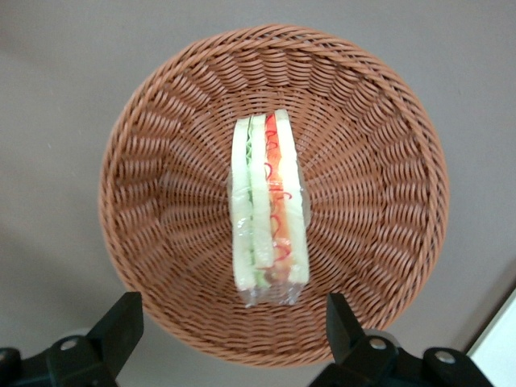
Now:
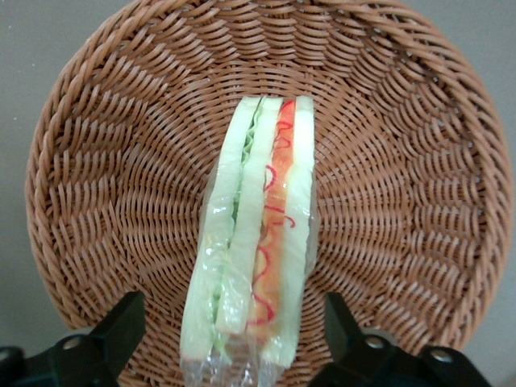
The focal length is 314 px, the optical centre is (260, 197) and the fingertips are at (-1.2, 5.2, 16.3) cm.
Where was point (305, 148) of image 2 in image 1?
[288, 145]
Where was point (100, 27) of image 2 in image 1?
[131, 97]
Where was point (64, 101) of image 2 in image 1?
[117, 152]
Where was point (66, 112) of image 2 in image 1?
[119, 159]
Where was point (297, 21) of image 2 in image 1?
[262, 60]
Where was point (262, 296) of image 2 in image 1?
[280, 243]
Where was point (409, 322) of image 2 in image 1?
[385, 278]
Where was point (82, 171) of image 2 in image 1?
[134, 199]
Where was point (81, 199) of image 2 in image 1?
[137, 220]
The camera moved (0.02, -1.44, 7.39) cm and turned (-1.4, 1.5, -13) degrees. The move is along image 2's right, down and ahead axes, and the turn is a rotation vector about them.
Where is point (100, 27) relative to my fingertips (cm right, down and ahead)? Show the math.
Same point in image 1: (131, 97)
Lens distortion: small
Corrected for the turn = (131, 97) rotated by (1.4, -1.5, 13) degrees = (147, 59)
Disparity in x = 147 - 100 = 47 px
Pixels from centre = 147 - 260 = -113 px
Depth = (focal length * move right - pixels from centre * move ahead) / disparity = (314 * 0.02 - (-113) * 7.39) / 47 = (6.28 - (-835.07)) / 47 = 841.35 / 47 = 17.9 cm
Right of the camera = (x - centre x) * depth / focal length = (100 - 260) * 17.9 / 314 = -9.1 cm
Down from the camera = (y - centre y) * depth / focal length = (27 - 197) * 17.9 / 314 = -9.7 cm
From the fingertips = (right, down, depth) - fingertips = (-9.1, -9.7, 17.9) - (-1.2, 5.2, 16.3) = (-7.9, -14.9, 1.6) cm
Would closing now pinch that exact spot? no
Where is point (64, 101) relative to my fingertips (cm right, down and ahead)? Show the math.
Same point in image 1: (117, 152)
Lens distortion: small
Corrected for the turn = (117, 152) rotated by (1.4, -1.5, 13) degrees = (121, 111)
Disparity in x = 121 - 64 = 57 px
Pixels from centre = 121 - 260 = -139 px
Depth = (focal length * move right - pixels from centre * move ahead) / disparity = (314 * 0.02 - (-139) * 7.39) / 57 = (6.28 - (-1027.21)) / 57 = 1033.49 / 57 = 18.1 cm
Right of the camera = (x - centre x) * depth / focal length = (64 - 260) * 18.1 / 314 = -11.3 cm
Down from the camera = (y - centre y) * depth / focal length = (101 - 197) * 18.1 / 314 = -5.5 cm
From the fingertips = (right, down, depth) - fingertips = (-11.3, -5.5, 18.1) - (-1.2, 5.2, 16.3) = (-10.1, -10.7, 1.8) cm
Would closing now pinch that exact spot? no
